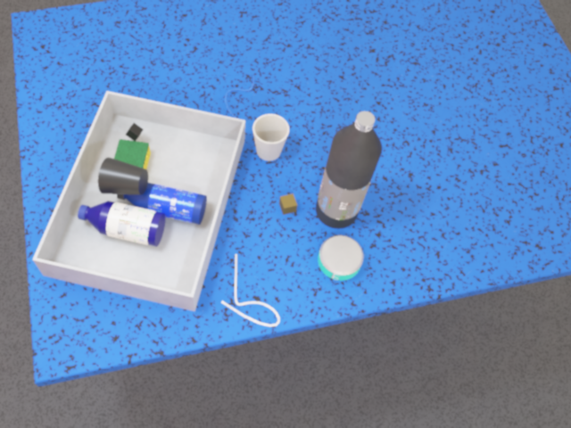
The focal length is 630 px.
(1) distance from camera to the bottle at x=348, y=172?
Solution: About 1.10 metres.
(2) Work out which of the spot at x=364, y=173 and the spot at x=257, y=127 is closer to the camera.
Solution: The spot at x=364, y=173.
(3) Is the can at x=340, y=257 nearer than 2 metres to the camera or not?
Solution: Yes.
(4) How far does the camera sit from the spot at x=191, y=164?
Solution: About 1.33 metres.
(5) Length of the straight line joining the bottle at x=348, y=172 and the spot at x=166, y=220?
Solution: About 0.39 metres.
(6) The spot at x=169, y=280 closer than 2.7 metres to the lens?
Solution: Yes.
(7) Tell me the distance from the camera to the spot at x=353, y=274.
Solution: About 1.22 metres.
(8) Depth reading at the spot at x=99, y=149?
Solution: About 1.33 metres.
